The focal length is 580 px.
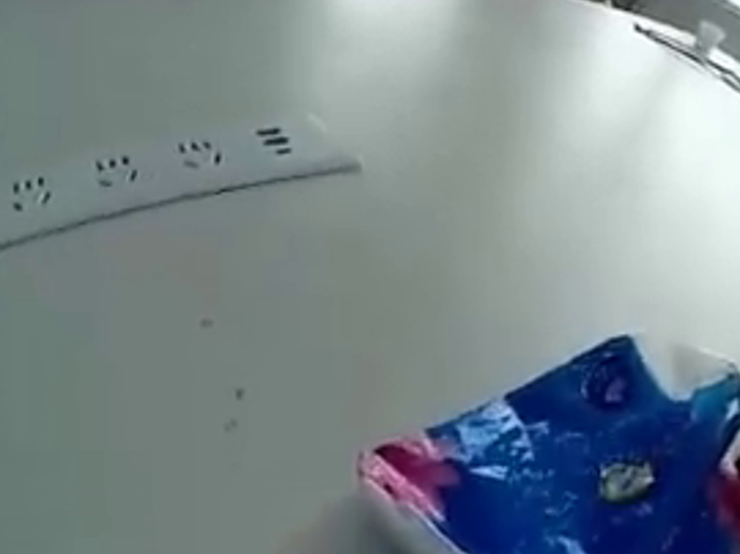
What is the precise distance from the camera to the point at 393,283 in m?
0.230

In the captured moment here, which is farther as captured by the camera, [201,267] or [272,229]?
[272,229]

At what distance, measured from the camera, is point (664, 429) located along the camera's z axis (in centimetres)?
15.6

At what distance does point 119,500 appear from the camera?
139mm

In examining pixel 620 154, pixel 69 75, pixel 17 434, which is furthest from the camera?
pixel 620 154

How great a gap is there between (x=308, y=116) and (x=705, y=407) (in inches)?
10.08

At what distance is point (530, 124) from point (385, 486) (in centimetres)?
32.4

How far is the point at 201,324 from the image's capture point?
0.631 ft

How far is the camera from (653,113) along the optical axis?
0.540m

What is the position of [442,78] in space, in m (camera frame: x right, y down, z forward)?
(0.050, -0.154, 0.428)

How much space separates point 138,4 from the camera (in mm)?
441

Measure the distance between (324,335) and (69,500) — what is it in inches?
4.01

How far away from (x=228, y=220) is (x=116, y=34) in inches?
9.95

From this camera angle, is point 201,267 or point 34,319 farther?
point 201,267

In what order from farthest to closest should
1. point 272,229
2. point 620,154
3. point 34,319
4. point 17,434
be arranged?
point 620,154 → point 272,229 → point 34,319 → point 17,434

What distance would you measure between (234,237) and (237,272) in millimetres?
21

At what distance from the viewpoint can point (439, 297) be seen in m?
0.229

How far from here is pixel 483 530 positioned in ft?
0.441

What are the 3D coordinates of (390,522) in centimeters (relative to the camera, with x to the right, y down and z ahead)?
(0.4, 6.3, 14.1)

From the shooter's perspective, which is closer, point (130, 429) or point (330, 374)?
point (130, 429)

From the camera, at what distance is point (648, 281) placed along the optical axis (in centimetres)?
27.8

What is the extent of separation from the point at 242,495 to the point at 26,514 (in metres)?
0.064

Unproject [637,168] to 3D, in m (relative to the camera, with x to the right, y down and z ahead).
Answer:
(0.195, -0.086, 0.396)
